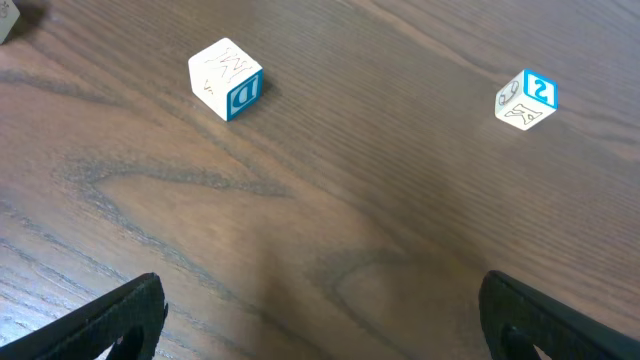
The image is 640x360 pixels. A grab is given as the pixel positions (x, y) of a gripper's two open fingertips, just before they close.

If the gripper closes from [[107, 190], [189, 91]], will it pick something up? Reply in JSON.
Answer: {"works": false, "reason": "finger_hits_object"}

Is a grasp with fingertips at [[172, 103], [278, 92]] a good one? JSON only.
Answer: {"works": true}

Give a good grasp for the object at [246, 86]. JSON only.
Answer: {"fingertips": [[171, 86], [277, 92]]}

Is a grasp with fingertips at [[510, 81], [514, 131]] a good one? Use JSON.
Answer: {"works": true}

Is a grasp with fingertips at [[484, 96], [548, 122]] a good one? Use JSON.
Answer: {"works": true}

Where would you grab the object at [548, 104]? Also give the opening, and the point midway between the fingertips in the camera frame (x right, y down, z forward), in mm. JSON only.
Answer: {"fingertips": [[481, 70], [554, 144]], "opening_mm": 82, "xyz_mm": [164, -59, 263]}

